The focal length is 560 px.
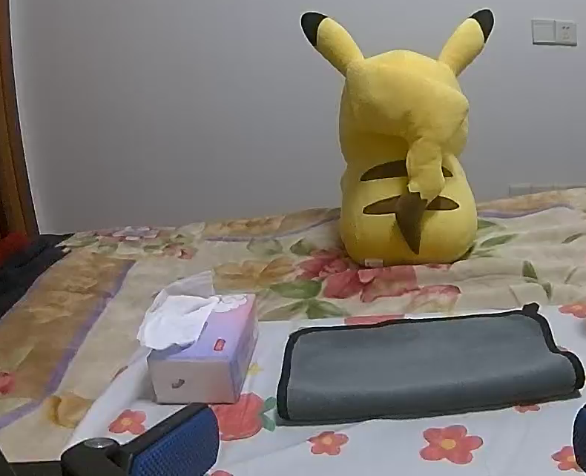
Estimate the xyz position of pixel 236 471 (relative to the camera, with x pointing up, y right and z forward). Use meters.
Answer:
(-0.198, -0.054, 0.443)

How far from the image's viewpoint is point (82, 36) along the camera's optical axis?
1828 millimetres

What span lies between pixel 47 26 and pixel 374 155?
1.563 metres

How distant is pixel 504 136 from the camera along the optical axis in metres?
1.831

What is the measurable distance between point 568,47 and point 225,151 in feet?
4.176

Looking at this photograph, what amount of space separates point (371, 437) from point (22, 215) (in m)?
1.862

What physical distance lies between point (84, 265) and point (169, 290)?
0.432m

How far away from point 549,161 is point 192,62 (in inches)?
51.96

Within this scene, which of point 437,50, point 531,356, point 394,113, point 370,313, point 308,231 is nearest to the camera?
point 531,356

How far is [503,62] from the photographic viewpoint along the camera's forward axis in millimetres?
1752

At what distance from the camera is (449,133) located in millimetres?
829

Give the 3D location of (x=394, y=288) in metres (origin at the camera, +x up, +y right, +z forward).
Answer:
(-0.076, 0.155, 0.828)

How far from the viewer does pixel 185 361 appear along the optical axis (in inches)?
21.12

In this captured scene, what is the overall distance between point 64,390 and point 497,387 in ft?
1.635

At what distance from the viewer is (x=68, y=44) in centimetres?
183.9

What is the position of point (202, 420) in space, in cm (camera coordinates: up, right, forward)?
(-4.6, -2.4, 13.6)

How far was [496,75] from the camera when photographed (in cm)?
176.9

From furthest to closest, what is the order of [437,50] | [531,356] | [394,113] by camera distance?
1. [437,50]
2. [394,113]
3. [531,356]

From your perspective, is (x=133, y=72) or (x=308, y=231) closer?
(x=308, y=231)

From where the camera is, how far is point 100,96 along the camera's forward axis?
1893 millimetres

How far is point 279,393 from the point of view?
1.678 feet

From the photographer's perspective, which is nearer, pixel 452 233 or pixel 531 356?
pixel 531 356

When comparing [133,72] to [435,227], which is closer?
[435,227]
